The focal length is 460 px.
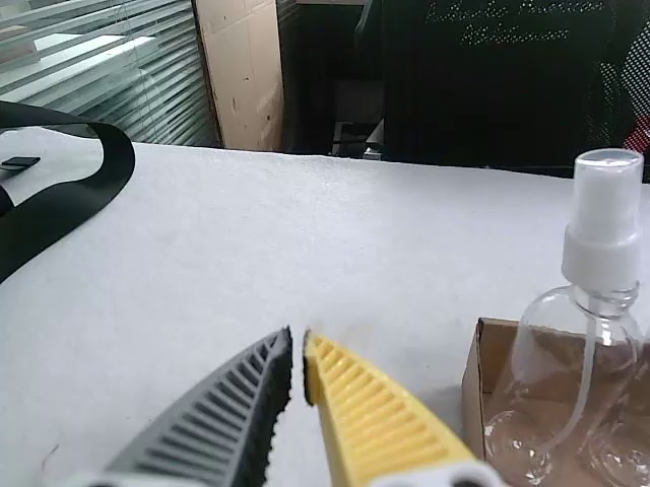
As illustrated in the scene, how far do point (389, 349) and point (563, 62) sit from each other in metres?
0.35

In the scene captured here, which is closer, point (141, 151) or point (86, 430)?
point (86, 430)

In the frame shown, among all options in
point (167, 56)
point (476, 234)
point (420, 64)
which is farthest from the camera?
point (167, 56)

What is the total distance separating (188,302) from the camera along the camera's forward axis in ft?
0.96

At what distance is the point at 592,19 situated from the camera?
1.373 feet

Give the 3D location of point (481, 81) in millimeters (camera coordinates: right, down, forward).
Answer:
(167, -161, 473)

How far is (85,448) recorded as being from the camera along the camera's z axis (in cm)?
22.1

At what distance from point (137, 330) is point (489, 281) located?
0.23m

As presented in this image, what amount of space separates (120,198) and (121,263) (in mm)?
73

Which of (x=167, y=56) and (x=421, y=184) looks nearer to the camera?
(x=421, y=184)

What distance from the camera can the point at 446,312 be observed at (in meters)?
0.29

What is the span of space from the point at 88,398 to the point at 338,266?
16.5cm

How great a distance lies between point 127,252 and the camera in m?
0.32

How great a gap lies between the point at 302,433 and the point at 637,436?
0.16 m

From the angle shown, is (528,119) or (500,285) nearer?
(500,285)

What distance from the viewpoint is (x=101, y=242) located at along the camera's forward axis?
32.5 centimetres

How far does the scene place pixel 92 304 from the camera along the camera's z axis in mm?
286

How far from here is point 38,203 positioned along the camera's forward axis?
1.059 feet

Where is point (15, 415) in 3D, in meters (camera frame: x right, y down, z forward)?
(-0.153, 0.089, 0.233)

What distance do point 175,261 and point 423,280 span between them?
0.17 m

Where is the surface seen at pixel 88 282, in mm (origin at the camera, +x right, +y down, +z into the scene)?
(-148, 28, 299)

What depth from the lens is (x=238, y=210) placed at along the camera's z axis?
1.172 ft

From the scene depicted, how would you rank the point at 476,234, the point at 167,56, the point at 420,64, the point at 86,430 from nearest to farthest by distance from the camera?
the point at 86,430
the point at 476,234
the point at 420,64
the point at 167,56
